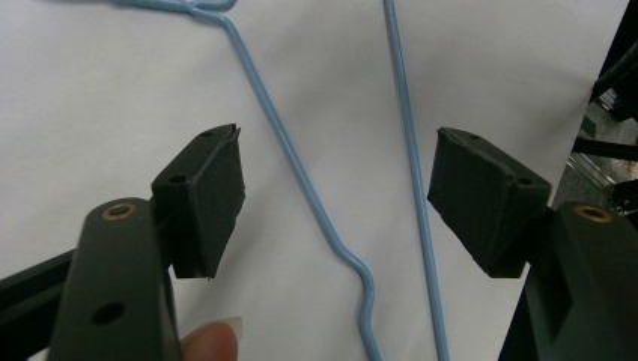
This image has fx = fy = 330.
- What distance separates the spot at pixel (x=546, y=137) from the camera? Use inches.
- Maybe 8.7in.
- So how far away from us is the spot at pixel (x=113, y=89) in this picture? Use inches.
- The camera is 5.6in from the spot at pixel (x=113, y=89).
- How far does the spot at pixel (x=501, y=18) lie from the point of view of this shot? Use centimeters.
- Roughly 24.2cm from the viewpoint.
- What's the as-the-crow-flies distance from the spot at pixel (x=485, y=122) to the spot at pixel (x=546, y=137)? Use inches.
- Roughly 2.0in.
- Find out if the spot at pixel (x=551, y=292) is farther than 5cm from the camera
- yep
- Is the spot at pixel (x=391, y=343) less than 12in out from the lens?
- yep
